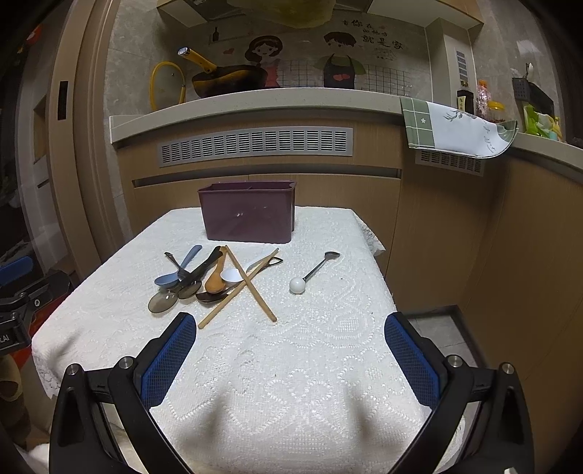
Ranking the green-checked towel seen at <452, 131> and the small white-ball-ended spoon seen at <310, 274> by depth, the farther comes out as the green-checked towel.
Seen from the camera, of the spot at <331, 144> and the blue spoon seen at <171, 277> the further one is the spot at <331, 144>.
Seen from the camera, the spot at <461, 234> lies at a depth of 627 millimetres.
Seen from the camera, the white spoon seen at <233, 274> lies at a depth of 330 millimetres.
In this image, the depth of the wooden spoon seen at <216, 281> is roughly 307 millimetres.
Of the dark purple utensil box seen at <249, 212> and the spot at <215, 149>, the shallower in depth is the dark purple utensil box seen at <249, 212>.
Relative to the camera, the spot at <258, 216> sits at a depth of 407 millimetres.
